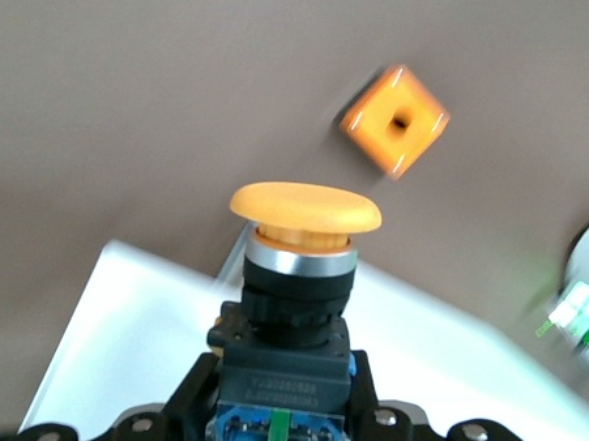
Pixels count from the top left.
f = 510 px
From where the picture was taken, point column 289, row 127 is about 54.5 centimetres away.
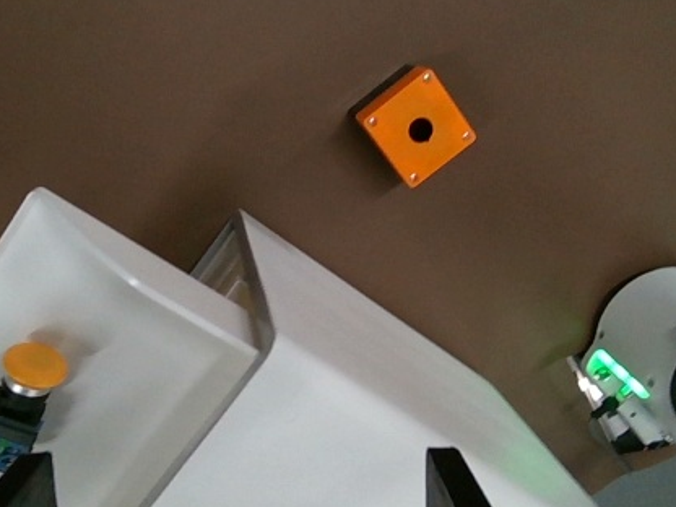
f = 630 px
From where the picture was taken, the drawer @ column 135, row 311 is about 38.8 centimetres away.
